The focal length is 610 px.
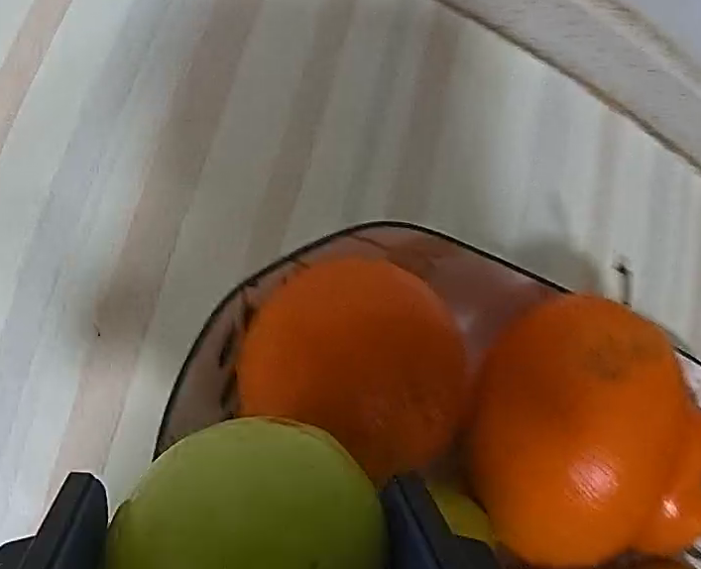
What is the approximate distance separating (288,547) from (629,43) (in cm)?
24.0

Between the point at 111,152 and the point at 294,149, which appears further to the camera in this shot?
the point at 294,149

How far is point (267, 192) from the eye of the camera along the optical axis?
0.660 feet

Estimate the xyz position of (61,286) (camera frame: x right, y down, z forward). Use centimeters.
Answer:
(-8.8, 0.0, 17.3)

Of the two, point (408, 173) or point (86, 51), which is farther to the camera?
point (408, 173)

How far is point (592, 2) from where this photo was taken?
0.218 meters

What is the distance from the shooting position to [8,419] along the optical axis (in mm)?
162

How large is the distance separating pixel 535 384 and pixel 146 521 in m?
0.112

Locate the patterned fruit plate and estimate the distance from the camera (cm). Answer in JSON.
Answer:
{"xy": [201, 345], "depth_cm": 16.1}

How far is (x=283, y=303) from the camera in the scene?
15.2cm

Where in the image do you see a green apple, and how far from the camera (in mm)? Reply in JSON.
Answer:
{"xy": [243, 568], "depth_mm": 89}

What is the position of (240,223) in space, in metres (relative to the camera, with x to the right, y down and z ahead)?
(-0.036, -0.020, 0.197)

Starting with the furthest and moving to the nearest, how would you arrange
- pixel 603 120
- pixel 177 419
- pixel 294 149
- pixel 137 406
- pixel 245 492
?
pixel 603 120 > pixel 294 149 > pixel 137 406 > pixel 177 419 > pixel 245 492

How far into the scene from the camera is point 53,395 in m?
0.168

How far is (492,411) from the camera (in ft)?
0.562

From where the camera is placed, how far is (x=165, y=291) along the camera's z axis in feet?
0.607

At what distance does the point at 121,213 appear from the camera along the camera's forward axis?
18.2 cm

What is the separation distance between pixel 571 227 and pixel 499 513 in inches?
5.25

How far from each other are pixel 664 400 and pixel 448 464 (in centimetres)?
6.7
